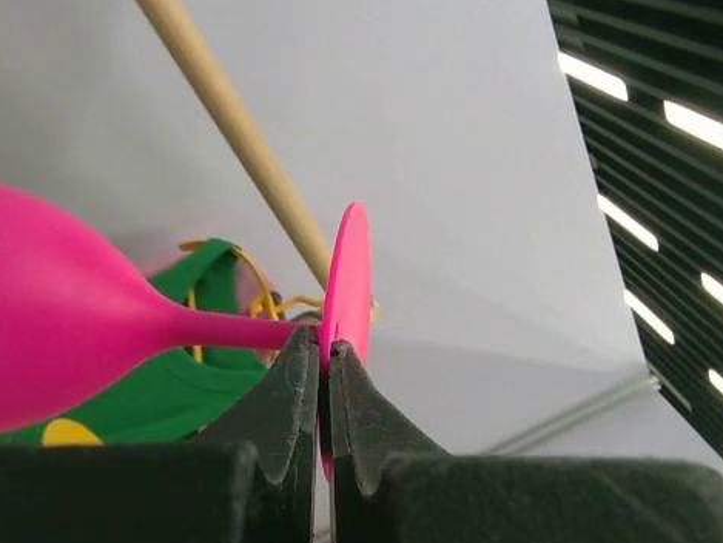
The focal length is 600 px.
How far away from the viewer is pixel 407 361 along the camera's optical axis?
3.237 feet

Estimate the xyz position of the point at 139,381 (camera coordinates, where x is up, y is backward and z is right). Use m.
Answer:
(-0.109, -0.580, -0.219)

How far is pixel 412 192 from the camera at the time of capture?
820mm

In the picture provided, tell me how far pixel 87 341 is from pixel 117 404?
0.467 metres

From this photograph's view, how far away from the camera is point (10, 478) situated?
32 millimetres

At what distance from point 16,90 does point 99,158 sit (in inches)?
4.36

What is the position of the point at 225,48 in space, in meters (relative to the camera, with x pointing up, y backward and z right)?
(0.249, -0.665, -0.152)

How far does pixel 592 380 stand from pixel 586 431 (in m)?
0.091

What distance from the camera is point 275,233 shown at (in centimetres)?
80.5

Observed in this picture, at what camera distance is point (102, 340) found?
148 millimetres

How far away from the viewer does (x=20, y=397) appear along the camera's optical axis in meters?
0.143

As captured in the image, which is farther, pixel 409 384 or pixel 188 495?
pixel 409 384

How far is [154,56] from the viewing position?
65.2cm

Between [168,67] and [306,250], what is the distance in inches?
11.18

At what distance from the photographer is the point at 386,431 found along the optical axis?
8.8 centimetres

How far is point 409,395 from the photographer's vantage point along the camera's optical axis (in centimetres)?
102.9

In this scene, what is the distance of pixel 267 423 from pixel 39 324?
80 mm

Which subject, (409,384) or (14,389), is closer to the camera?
(14,389)

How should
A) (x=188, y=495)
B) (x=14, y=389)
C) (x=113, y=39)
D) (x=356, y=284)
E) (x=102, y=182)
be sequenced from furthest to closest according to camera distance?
1. (x=102, y=182)
2. (x=113, y=39)
3. (x=356, y=284)
4. (x=14, y=389)
5. (x=188, y=495)

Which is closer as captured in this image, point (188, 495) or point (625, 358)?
point (188, 495)

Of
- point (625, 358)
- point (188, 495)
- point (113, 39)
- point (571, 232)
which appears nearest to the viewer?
point (188, 495)

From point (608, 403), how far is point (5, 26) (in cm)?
108.1

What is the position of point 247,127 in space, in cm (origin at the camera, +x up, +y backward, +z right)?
(11.9, -49.5, -9.5)
